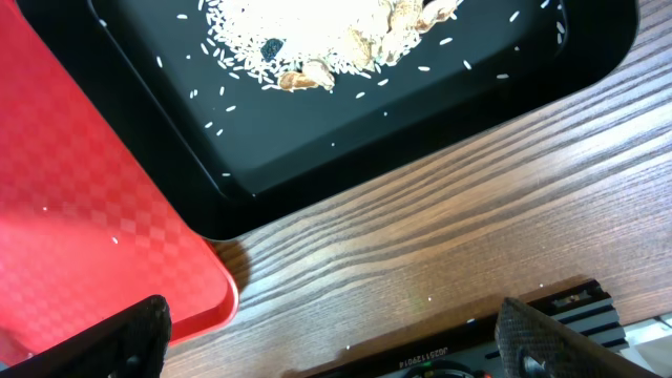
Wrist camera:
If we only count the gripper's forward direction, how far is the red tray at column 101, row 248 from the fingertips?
17.0 cm
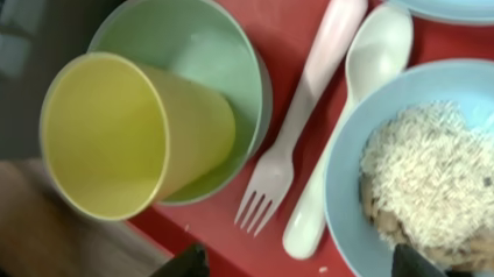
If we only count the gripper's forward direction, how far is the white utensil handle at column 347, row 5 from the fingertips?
15.0 cm
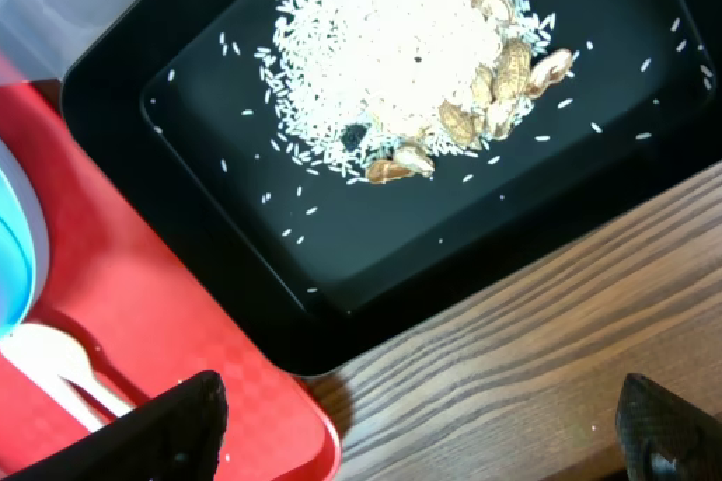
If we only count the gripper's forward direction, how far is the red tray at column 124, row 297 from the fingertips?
16.7 cm
